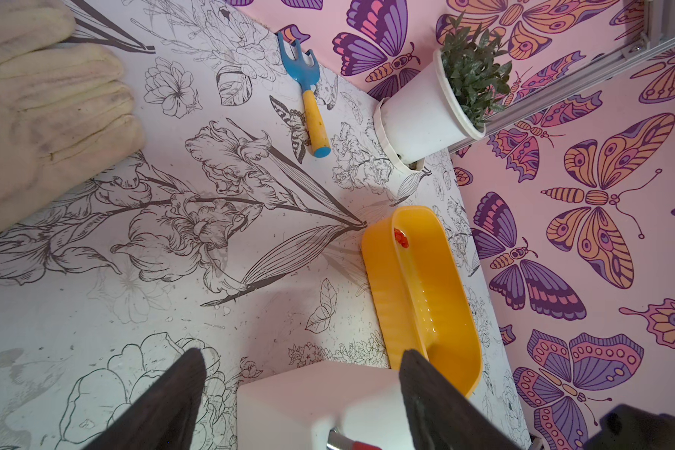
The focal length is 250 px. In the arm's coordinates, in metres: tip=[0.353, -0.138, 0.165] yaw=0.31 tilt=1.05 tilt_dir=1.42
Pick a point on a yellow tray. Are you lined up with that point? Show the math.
Yellow tray: at (407, 308)
Where the gripper would land, going straight down: (189, 352)
Offset right in the image ≈ 0.232 m
Offset up in the image ≈ 0.040 m
Image right, in the arm's axes = (cos(yaw), sin(yaw)) = (cos(0.31), sin(0.31)) = (0.952, 0.305)
Image up, in the arm's axes = (-sin(yaw), cos(yaw)) = (-0.305, 0.952)
Move = offset right × image right + offset up × image up = 0.232 × (0.952, 0.305) + 0.040 × (-0.305, 0.952) = (0.209, 0.109) m
New position = tip + move = (0.353, -0.138) + (0.209, 0.109) = (0.562, -0.029) m
Distance to move = √(0.209² + 0.109²) = 0.236 m
Lined up (within 0.02 m)? 0.236 ≥ 0.02, so no
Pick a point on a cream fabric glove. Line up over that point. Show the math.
Cream fabric glove: at (47, 125)
Where the gripper would land, going straight down: (189, 352)
Offset right in the image ≈ -0.127 m
Offset up in the image ≈ 0.142 m
Image right, in the arm's axes = (cos(yaw), sin(yaw)) = (cos(0.31), sin(0.31)) = (0.952, 0.305)
Image up, in the arm's axes = (-sin(yaw), cos(yaw)) = (-0.305, 0.952)
Move = offset right × image right + offset up × image up = -0.127 × (0.952, 0.305) + 0.142 × (-0.305, 0.952) = (-0.164, 0.096) m
New position = tip + move = (0.353, -0.138) + (-0.164, 0.096) = (0.189, -0.042) m
Distance to move = √((-0.164)² + 0.096²) = 0.190 m
Lined up before moving (within 0.02 m)? 0.190 ≥ 0.02, so no
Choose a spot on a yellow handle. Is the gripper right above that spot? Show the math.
Yellow handle: at (315, 124)
Where the gripper would land, going straight down: (189, 352)
Offset right in the image ≈ 0.120 m
Offset up in the image ≈ 0.276 m
Image right, in the arm's axes = (cos(yaw), sin(yaw)) = (cos(0.31), sin(0.31)) = (0.952, 0.305)
Image up, in the arm's axes = (-sin(yaw), cos(yaw)) = (-0.305, 0.952)
Move = offset right × image right + offset up × image up = 0.120 × (0.952, 0.305) + 0.276 × (-0.305, 0.952) = (0.030, 0.299) m
New position = tip + move = (0.353, -0.138) + (0.030, 0.299) = (0.383, 0.161) m
Distance to move = √(0.030² + 0.299²) = 0.301 m
Lined up (within 0.02 m)? 0.301 ≥ 0.02, so no
